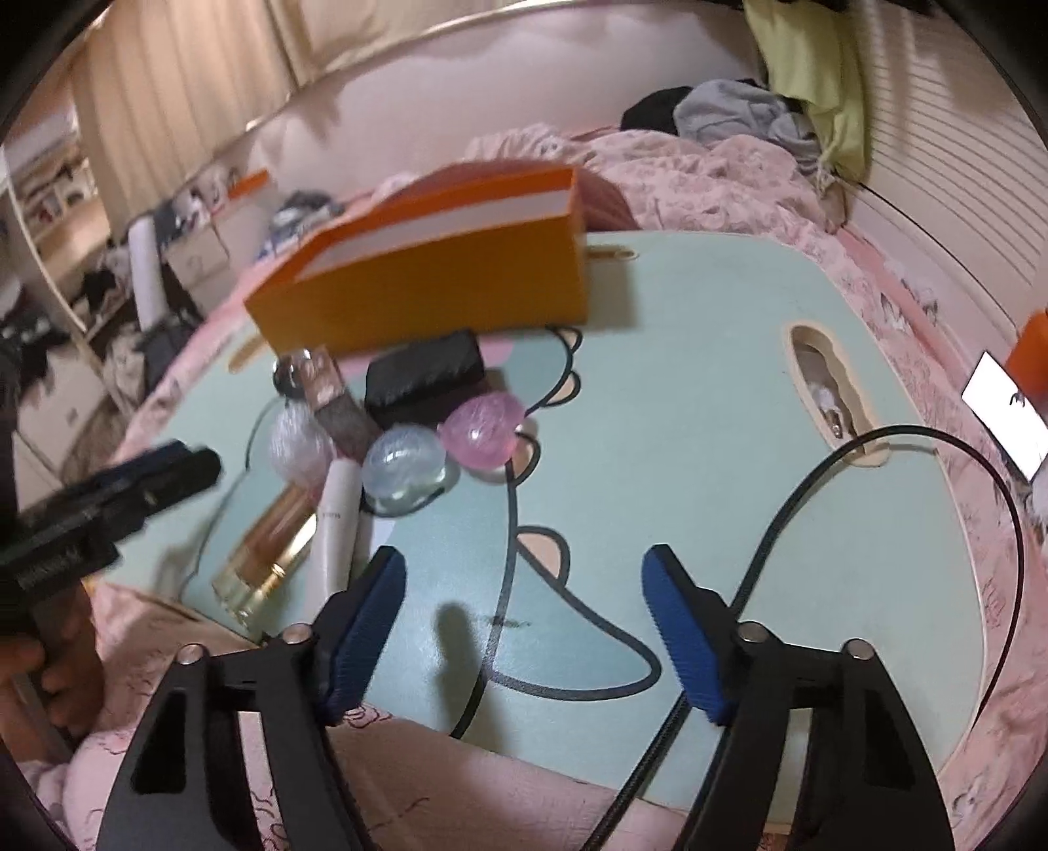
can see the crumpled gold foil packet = No.
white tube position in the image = x=338, y=524
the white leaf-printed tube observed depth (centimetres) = Not in view.
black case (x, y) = x=426, y=380
